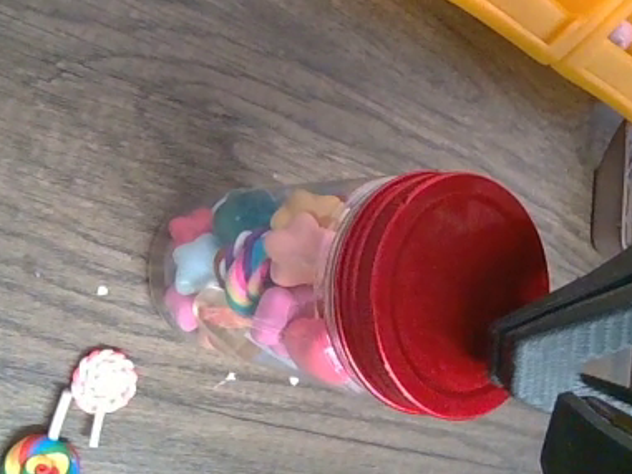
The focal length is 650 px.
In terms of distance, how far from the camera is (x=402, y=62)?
338 mm

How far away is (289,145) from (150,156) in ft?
0.226

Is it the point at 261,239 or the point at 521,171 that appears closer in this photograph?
the point at 261,239

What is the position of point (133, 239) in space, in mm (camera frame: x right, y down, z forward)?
(-71, 1, 246)

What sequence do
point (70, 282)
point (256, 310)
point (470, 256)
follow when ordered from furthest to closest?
point (70, 282) → point (256, 310) → point (470, 256)

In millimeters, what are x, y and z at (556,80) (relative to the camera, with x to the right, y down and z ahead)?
(152, -100, 426)

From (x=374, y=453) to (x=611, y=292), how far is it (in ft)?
0.647

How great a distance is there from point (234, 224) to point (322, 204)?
0.128 ft

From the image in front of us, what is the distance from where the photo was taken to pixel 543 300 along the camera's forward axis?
0.164 meters

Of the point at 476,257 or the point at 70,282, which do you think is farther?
the point at 70,282

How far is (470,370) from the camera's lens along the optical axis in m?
0.172

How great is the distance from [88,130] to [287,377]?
0.452 feet

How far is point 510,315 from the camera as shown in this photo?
0.162 meters

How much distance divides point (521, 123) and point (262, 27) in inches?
7.48

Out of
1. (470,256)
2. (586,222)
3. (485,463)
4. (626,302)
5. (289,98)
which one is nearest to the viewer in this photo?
(626,302)

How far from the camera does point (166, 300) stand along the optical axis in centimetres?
24.3

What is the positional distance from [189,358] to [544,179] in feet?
0.853

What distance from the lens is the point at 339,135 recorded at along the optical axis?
1.021 feet

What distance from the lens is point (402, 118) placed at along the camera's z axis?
338 millimetres

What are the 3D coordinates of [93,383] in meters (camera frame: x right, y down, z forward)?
(-0.081, 0.054, 0.232)

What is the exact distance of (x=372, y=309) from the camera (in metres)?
0.154

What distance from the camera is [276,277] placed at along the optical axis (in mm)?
198

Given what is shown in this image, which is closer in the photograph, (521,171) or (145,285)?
(145,285)
